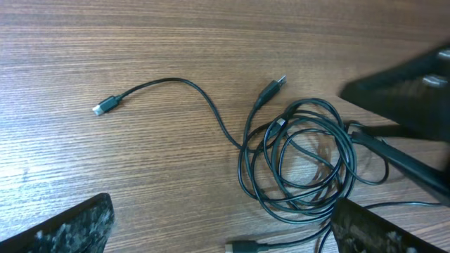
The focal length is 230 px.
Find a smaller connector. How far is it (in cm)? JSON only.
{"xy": [110, 102], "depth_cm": 21.5}
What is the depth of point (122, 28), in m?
0.243
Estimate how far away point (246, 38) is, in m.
0.279
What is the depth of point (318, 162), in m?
0.262
